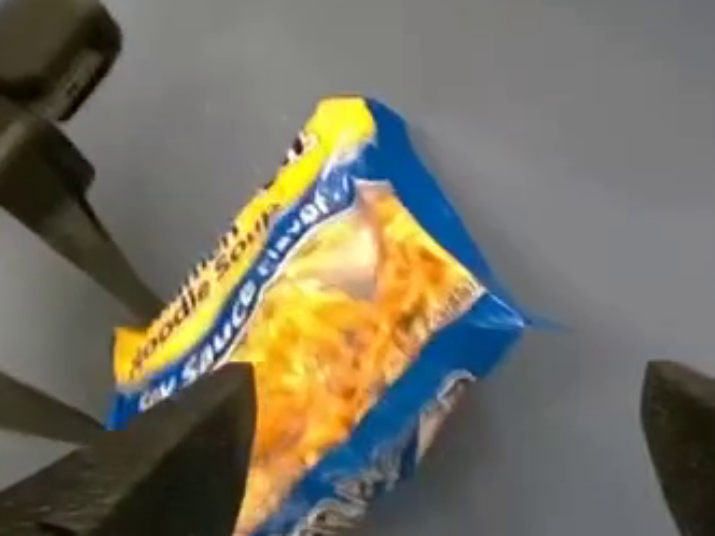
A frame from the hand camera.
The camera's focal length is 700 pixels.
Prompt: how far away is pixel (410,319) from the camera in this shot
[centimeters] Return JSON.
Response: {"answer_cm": 15.1}

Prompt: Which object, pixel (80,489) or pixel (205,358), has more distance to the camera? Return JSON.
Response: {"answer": "pixel (205,358)"}

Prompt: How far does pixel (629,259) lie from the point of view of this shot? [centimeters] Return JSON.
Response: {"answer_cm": 16.6}

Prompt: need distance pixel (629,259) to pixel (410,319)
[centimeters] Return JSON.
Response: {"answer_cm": 5.8}

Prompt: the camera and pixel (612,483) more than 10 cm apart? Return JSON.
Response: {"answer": true}

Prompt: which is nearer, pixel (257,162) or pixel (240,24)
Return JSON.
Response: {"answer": "pixel (257,162)"}

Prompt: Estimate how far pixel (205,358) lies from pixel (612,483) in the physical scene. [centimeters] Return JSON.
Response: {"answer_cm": 10.2}

